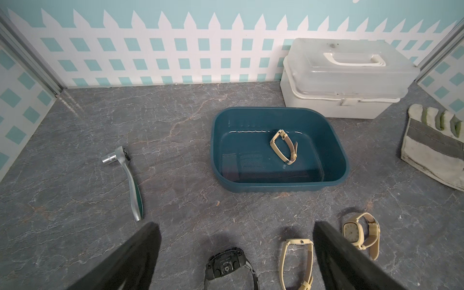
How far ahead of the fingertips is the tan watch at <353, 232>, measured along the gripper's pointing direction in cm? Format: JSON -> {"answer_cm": 11.3}
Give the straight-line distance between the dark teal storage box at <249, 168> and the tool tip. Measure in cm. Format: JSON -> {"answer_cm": 24.3}
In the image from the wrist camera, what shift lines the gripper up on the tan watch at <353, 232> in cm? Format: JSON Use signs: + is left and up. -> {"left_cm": -19.8, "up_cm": -16.1}
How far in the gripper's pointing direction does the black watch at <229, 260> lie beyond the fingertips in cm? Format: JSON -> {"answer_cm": 6.0}
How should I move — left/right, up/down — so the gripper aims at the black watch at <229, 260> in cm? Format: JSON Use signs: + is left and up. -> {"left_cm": 0.6, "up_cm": -13.9}
